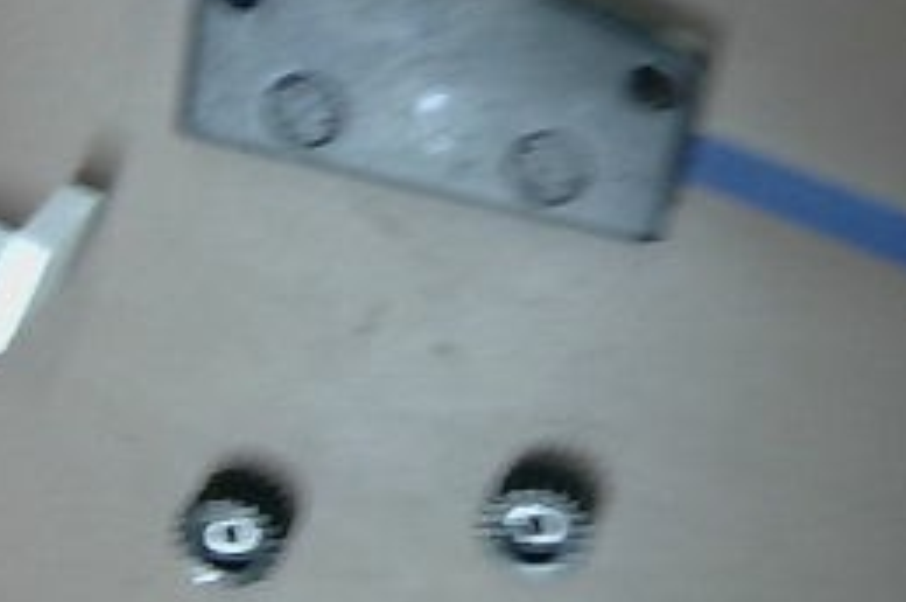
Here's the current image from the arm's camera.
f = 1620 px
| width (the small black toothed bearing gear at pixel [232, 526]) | 23 mm |
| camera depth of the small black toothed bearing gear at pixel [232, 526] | 351 mm |
